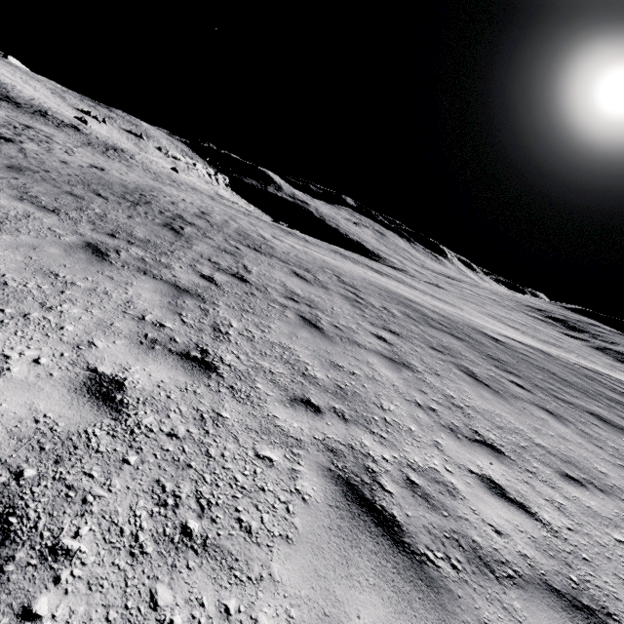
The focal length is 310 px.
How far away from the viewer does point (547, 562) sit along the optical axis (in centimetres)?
270

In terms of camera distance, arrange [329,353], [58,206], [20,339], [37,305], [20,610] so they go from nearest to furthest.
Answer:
1. [20,610]
2. [20,339]
3. [37,305]
4. [329,353]
5. [58,206]

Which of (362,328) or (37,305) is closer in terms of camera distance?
(37,305)

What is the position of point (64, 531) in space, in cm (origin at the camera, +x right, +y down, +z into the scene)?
(-123, 110, 156)

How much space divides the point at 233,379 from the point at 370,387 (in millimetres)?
2179

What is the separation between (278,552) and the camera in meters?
1.88

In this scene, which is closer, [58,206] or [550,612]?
[550,612]

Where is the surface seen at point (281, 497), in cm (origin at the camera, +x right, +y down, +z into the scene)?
(-22, 134, 226)

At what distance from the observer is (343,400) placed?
4.05m

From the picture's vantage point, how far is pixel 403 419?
4.18 m

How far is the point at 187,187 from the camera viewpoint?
55.7m

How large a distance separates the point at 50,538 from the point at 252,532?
1.02 metres

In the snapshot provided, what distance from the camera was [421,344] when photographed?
8266 mm

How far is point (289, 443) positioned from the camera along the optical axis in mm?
2857

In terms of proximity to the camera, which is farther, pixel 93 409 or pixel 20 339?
pixel 20 339

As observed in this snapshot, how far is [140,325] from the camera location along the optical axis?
3.78 metres

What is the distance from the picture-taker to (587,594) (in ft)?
8.27

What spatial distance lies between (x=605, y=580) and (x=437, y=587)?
1.97 meters

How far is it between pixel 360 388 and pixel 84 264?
4.55 meters

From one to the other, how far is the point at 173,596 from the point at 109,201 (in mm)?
10491

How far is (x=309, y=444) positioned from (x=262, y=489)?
2.55 ft

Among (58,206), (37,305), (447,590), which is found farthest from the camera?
(58,206)

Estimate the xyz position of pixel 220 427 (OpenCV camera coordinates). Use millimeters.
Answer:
(-789, 1000, 2699)
